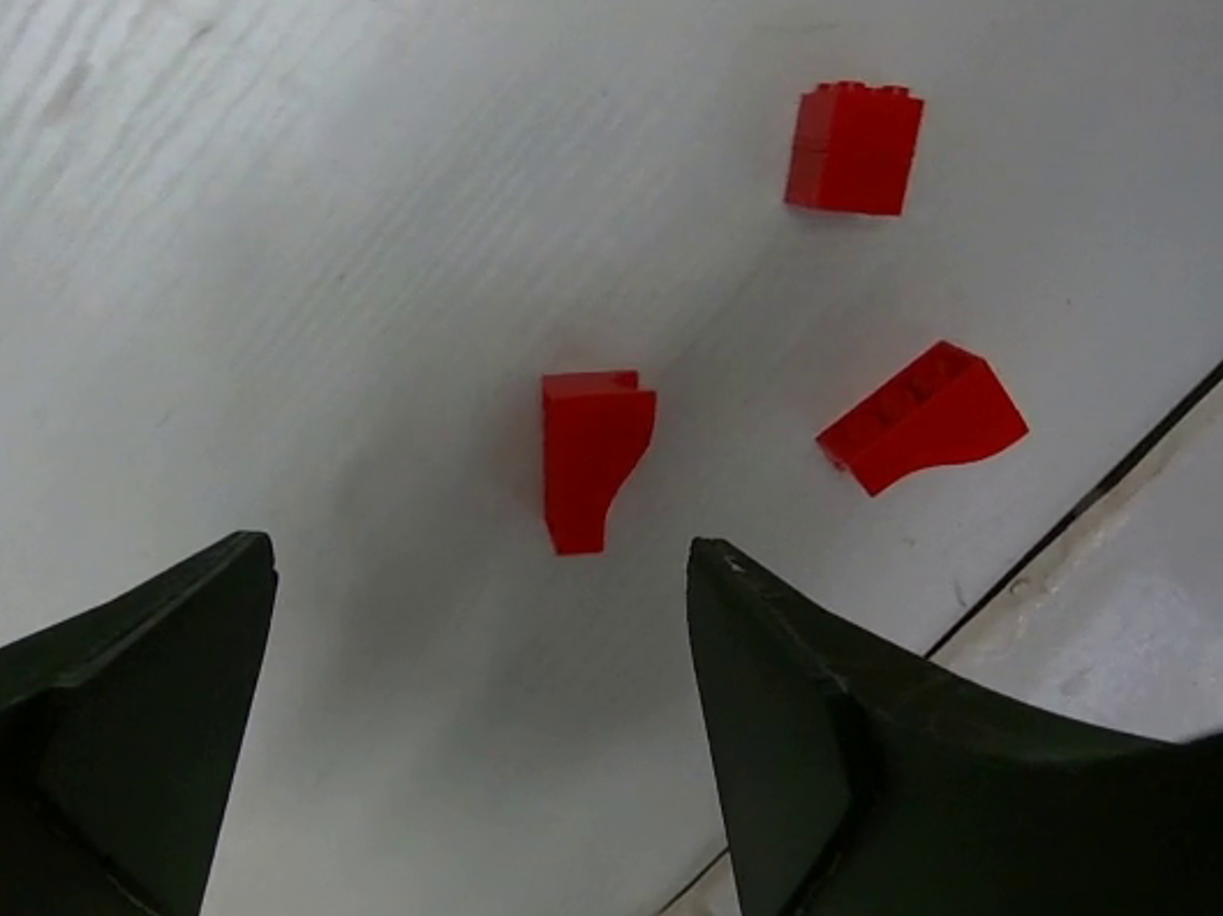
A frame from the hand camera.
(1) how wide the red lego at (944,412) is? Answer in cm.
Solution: ~2.0 centimeters
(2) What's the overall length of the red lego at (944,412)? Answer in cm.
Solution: ~3.1 centimeters
